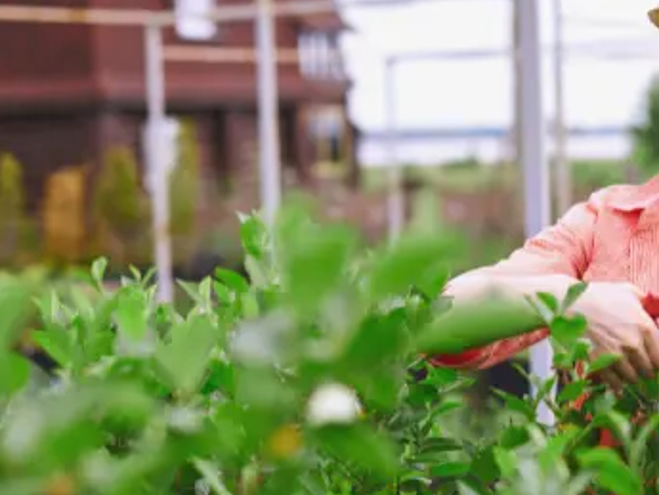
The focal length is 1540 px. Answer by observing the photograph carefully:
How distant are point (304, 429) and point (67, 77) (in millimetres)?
24885

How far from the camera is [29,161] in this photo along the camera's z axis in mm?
25588

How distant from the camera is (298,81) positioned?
2821cm

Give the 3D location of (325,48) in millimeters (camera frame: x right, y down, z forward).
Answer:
(-71, -3774, 29281)

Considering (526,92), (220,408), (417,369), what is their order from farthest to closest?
(526,92) → (417,369) → (220,408)

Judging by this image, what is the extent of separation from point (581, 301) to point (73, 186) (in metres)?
18.6

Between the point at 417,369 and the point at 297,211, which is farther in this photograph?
the point at 417,369

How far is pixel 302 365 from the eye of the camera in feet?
2.57

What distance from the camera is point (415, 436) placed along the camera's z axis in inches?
57.1

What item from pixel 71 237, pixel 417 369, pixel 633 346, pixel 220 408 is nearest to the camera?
pixel 220 408

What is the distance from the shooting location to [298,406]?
1.00m

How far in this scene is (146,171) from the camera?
79.6ft

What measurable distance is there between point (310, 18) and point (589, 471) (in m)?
28.6

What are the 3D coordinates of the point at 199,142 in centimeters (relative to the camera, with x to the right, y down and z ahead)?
(-224, -182, 2674)

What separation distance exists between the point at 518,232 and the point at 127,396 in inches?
390

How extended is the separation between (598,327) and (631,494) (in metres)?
0.36

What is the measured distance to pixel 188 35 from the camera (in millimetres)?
27003

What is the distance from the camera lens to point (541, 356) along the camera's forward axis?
400 centimetres

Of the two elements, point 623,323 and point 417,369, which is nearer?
point 623,323

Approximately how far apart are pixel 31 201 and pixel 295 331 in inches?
989

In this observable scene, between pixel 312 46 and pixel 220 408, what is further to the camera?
pixel 312 46

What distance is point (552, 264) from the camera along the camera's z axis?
2093 mm

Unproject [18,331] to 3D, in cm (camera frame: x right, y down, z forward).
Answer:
(-18, 5, 92)
